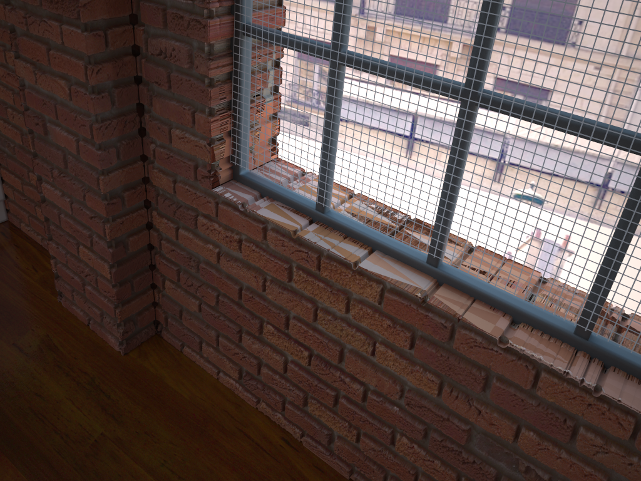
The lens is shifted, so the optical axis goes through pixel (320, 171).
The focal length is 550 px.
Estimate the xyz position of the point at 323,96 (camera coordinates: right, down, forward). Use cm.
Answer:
(3, -70, 521)

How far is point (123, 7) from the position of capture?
1.36 metres

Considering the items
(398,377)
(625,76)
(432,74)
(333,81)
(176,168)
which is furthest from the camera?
(625,76)

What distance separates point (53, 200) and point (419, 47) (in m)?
3.50

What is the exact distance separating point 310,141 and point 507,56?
2043 millimetres

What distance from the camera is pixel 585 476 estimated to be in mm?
1030

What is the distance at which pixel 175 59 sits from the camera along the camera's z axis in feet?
4.42

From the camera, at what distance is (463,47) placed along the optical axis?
4.43m

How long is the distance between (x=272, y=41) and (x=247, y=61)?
0.39 feet

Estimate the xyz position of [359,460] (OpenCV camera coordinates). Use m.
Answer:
(0.10, 0.76, 1.44)

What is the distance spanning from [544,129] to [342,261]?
3632mm

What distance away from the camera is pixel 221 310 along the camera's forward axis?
1605 mm

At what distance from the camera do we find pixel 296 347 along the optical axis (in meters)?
1.45

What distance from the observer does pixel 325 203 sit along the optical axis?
1324 millimetres

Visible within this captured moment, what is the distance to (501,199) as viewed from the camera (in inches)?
189

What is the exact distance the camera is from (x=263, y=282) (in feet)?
4.73

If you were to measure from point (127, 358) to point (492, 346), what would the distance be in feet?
4.09

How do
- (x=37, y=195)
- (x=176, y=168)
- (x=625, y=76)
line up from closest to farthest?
(x=176, y=168)
(x=37, y=195)
(x=625, y=76)

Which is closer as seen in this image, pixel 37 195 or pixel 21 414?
pixel 21 414

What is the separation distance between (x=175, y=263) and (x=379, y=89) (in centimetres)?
351

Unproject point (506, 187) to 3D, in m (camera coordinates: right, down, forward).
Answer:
(1.59, 0.14, 4.73)

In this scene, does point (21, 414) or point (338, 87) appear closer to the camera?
point (338, 87)

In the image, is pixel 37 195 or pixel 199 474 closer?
pixel 199 474
